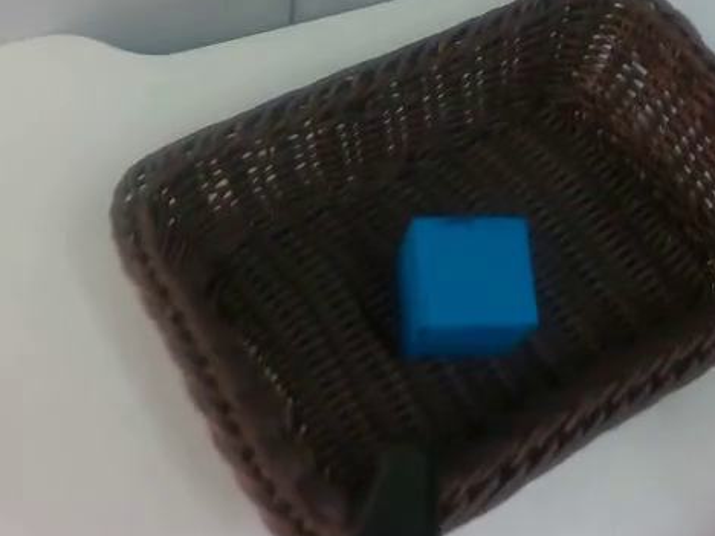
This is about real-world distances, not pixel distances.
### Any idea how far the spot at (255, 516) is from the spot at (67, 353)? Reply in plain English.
Measured point to point, the spot at (255, 516) and the spot at (67, 353) are 4.5 inches apart.

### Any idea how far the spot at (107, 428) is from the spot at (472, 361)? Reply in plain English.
Measured point to point, the spot at (107, 428) and the spot at (472, 361) are 6.5 inches apart.

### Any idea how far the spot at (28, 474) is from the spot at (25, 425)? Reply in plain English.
Measured point to point, the spot at (28, 474) and the spot at (25, 425) are 0.8 inches apart.

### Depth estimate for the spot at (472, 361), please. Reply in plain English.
The estimated depth of the spot at (472, 361) from the camera is 17.0 inches.

